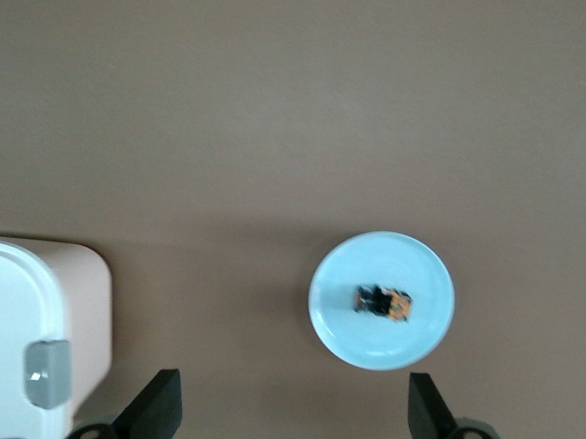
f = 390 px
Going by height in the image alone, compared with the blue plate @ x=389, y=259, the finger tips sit lower.
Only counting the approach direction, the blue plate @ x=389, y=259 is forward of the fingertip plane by 343 mm.
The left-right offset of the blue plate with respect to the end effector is 99 mm right.
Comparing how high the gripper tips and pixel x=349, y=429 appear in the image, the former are higher.
